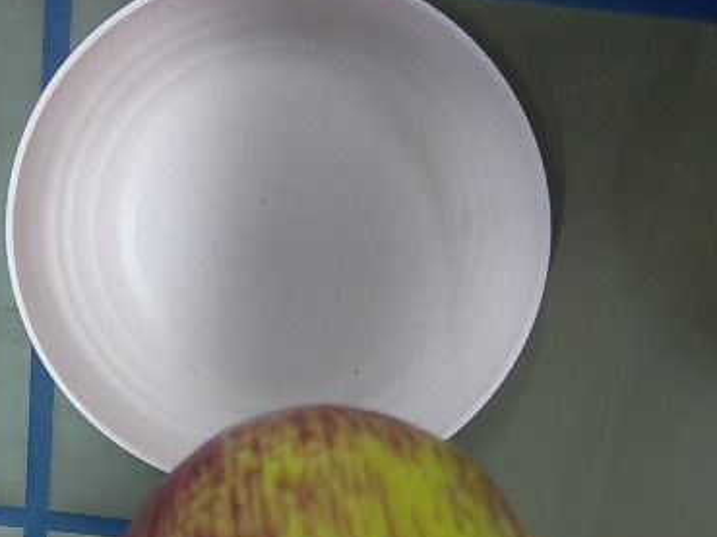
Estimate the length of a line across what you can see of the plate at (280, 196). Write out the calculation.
Actual span ≈ 19.6 cm
Edge pixels: (7, 238), (542, 175)
Span in pixels = √((542 - 7)² + (238 - 175)²) = 539 px
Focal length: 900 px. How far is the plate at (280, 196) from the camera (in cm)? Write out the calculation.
Distance = focal length × actual span / span in pixels = 900 × 19.6 / 539 = 32.7 cm
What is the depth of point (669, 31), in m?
0.329
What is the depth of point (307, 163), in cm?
34.3
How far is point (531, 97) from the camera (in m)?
0.337
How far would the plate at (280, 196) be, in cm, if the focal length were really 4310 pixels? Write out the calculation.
Distance = focal length × actual span / span in pixels = 4310 × 19.6 / 539 = 156.7 cm
